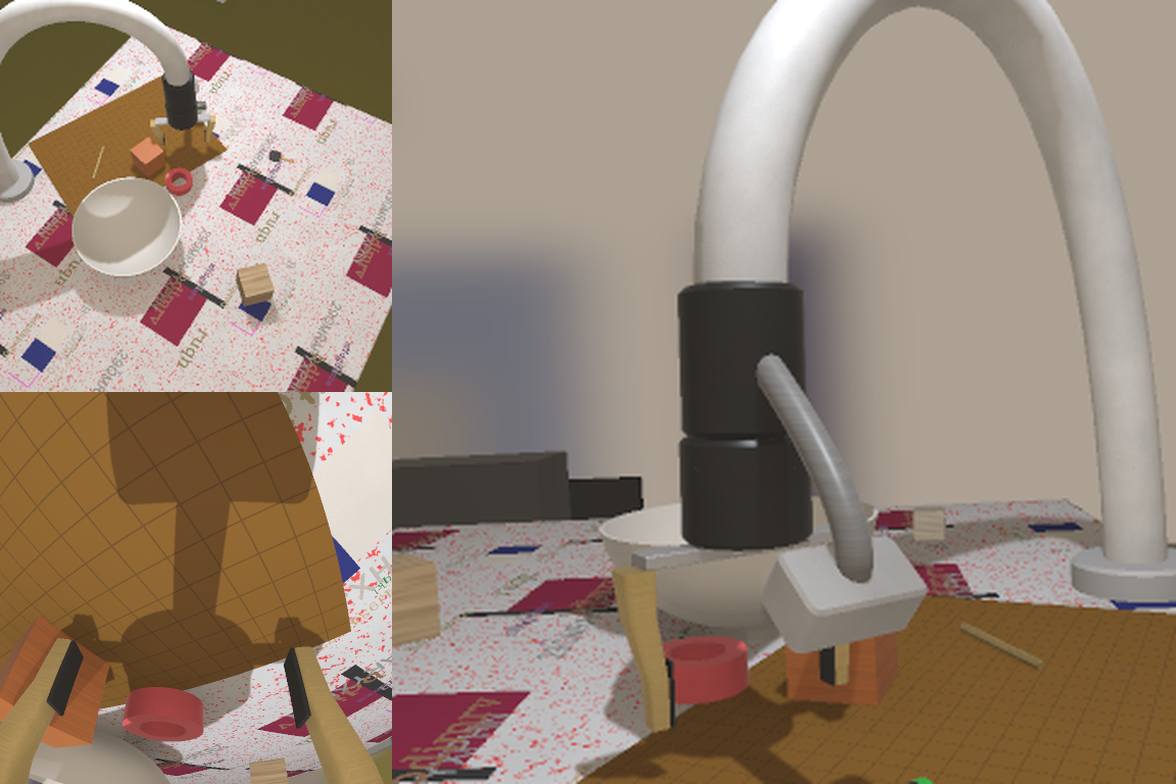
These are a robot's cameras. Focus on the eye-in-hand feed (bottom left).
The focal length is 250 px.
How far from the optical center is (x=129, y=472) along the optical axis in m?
0.071

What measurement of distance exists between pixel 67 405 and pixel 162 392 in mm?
30

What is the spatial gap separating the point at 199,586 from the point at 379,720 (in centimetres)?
30.2

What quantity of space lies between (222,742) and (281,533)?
0.224 metres

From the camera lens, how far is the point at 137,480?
0.239 ft

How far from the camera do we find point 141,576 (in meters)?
0.096

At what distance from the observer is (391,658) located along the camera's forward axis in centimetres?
13.6

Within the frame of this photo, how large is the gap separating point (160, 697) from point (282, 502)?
124 millimetres

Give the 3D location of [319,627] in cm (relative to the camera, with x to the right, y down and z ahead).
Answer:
(6.0, 1.9, 11.3)

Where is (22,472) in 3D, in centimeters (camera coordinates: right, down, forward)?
(-6.2, -4.0, 6.9)

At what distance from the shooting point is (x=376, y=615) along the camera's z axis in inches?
4.30

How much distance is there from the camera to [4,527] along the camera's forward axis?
8.2 cm

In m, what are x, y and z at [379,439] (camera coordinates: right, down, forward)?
(0.060, -0.050, 0.059)

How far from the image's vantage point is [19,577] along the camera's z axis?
0.097 meters

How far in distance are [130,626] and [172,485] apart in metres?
0.067

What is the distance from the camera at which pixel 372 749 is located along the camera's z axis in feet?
4.784

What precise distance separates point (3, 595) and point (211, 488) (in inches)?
4.44

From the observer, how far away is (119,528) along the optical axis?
0.083 m
